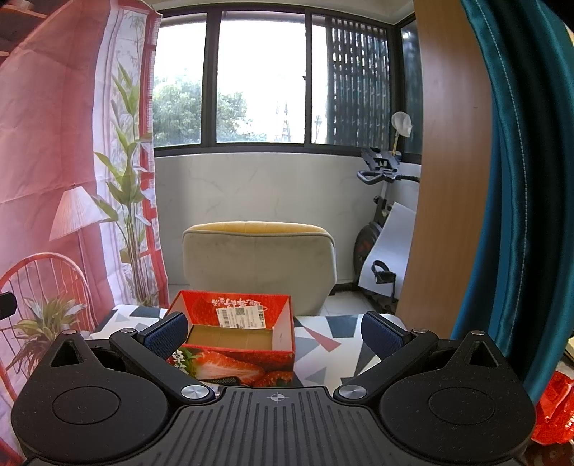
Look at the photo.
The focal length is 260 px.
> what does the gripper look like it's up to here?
Reaching toward items on a table
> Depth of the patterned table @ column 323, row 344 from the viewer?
The depth is 69.6 centimeters.
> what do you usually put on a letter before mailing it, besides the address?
A postage stamp
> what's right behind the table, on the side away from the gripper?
A cream-colored chair back is just behind the table.
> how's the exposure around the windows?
The sky through the windows is blown out to nearly white, while the room itself is still clear.
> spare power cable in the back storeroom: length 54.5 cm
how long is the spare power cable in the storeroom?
The spare power cable is 54.5 cm long.
